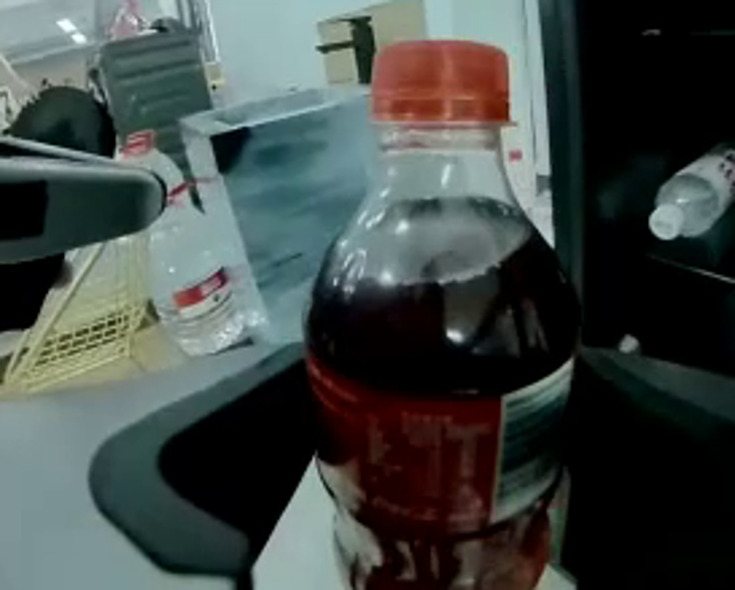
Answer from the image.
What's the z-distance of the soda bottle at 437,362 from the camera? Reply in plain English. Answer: It's about 7 centimeters away.
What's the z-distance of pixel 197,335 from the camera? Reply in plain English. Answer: It's about 138 centimeters away.
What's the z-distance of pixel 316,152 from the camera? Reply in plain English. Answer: It's about 73 centimeters away.
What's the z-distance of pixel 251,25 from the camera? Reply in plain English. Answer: It's about 182 centimeters away.
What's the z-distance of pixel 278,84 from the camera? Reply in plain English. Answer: It's about 180 centimeters away.
